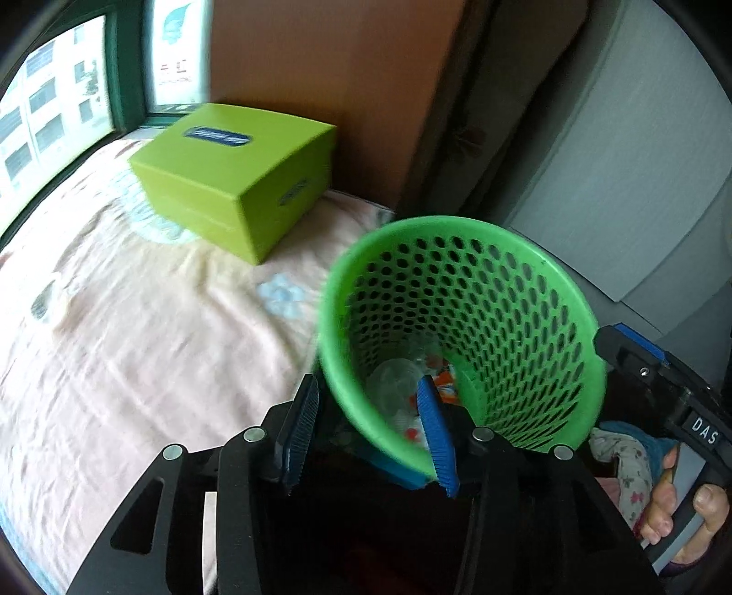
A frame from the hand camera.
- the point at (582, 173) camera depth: 34.5 cm.
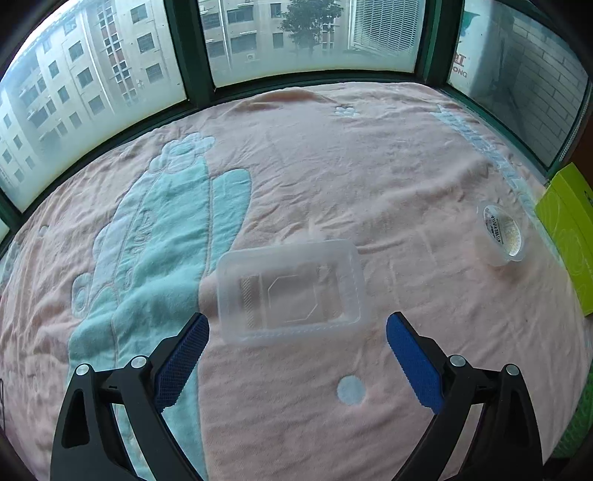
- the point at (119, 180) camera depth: 25.0 cm.
